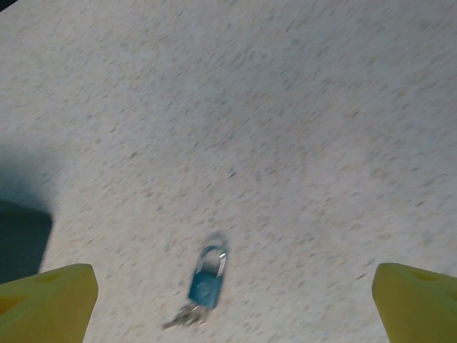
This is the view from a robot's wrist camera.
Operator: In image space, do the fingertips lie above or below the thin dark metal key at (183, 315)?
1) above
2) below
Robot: 1
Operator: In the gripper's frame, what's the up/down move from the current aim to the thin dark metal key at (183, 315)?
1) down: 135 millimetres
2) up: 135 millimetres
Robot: 1
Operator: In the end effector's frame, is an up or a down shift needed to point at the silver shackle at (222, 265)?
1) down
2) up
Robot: 1
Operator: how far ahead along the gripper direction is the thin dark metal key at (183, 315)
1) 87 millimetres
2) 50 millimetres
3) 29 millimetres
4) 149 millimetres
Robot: 1
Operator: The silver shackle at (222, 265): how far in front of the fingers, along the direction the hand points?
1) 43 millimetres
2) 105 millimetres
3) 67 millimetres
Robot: 2
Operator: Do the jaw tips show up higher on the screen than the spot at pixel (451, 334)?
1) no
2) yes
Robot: 2
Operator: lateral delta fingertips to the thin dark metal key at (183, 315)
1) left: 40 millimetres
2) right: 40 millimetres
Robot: 1
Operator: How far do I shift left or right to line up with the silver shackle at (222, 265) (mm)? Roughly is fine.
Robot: Left: 8 millimetres.
